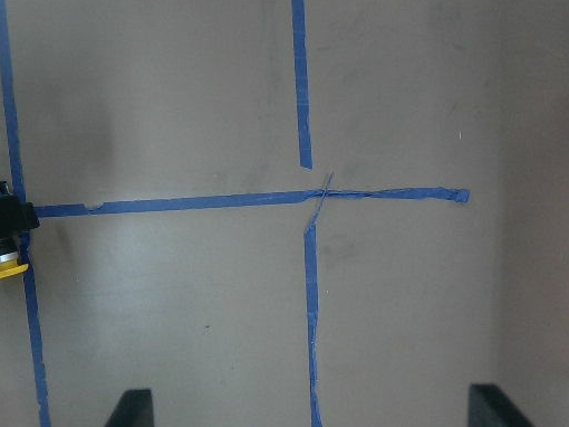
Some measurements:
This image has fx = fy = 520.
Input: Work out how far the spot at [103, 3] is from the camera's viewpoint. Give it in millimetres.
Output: 410 millimetres
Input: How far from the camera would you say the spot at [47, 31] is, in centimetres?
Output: 41.2 centimetres
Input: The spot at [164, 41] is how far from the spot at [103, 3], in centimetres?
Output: 5.7 centimetres
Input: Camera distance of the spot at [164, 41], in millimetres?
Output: 415 millimetres
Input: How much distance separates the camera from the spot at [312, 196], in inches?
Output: 17.1 inches
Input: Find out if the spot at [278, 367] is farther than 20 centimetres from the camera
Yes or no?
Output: yes
